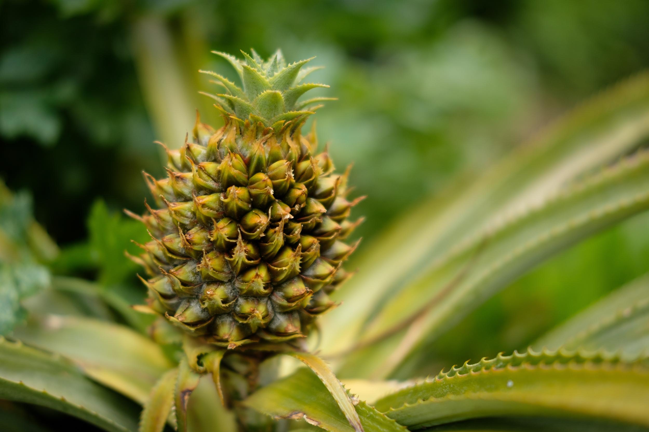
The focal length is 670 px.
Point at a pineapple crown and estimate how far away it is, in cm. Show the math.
Position in the image: (266, 90)
Endpoints: (200, 72), (334, 98)
Size in the image = √((334 − 200)² + (98 − 72)²) = 136 px
Actual size ≈ 6.2 cm
Depth = focal length × actual size ÷ size in the image = 670 × 6.2 ÷ 136 = 30.5 cm
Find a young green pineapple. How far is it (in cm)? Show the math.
Position in the image: (250, 216)
Endpoints: (226, 346), (278, 50)
Size in the image = √((278 − 226)² + (346 − 50)²) = 301 px
Actual size ≈ 13.5 cm
Depth = focal length × actual size ÷ size in the image = 670 × 13.5 ÷ 301 = 30.0 cm
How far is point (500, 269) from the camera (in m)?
0.375
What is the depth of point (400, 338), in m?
0.405
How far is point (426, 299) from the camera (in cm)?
41.1
